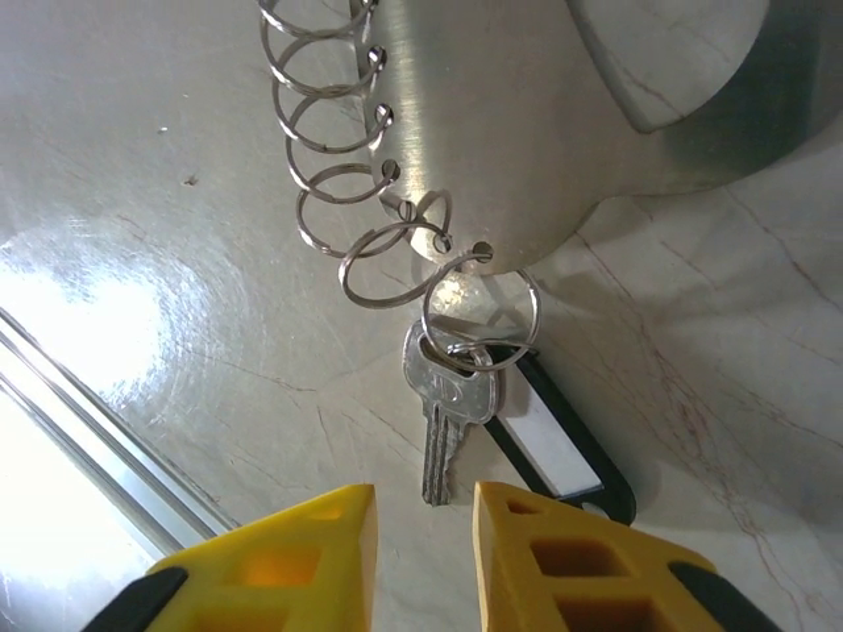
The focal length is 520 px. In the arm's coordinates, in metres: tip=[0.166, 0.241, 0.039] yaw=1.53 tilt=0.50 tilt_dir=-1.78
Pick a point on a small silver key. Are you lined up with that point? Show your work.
Small silver key: at (445, 395)
Where the gripper would land: (485, 428)
Offset right in the image ~ -0.010 m
Offset up in the image ~ 0.005 m
Image right, in the arm's axes = (cos(yaw), sin(yaw)) = (cos(1.53), sin(1.53)) = (0.041, 0.999)
Image up, in the arm's axes = (-sin(yaw), cos(yaw)) = (-0.999, 0.041)
Move = offset right * image right + offset up * image up = -0.010 * (0.041, 0.999) + 0.005 * (-0.999, 0.041) = (-0.005, -0.010) m
New position = tip + move = (0.166, 0.241) + (-0.005, -0.010) = (0.161, 0.231) m
Length of the move = sqrt((-0.005)**2 + (-0.010)**2) = 0.011 m
Lined up (within 0.02 m)? 0.011 < 0.02, so yes
